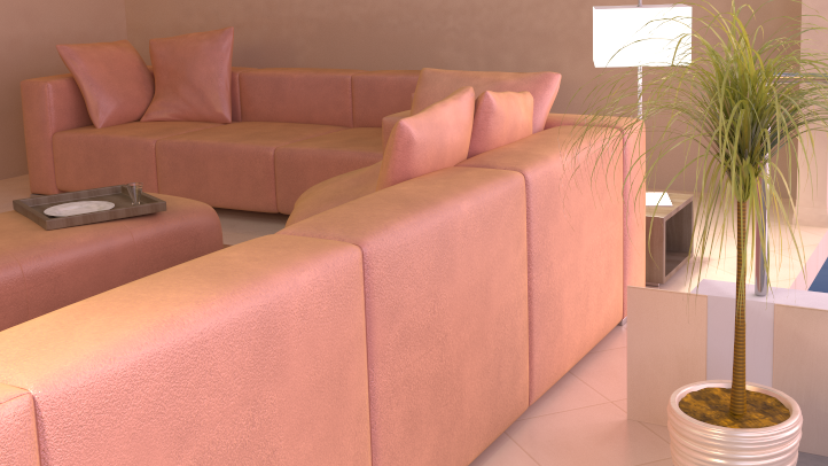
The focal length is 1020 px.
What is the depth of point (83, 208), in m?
3.625
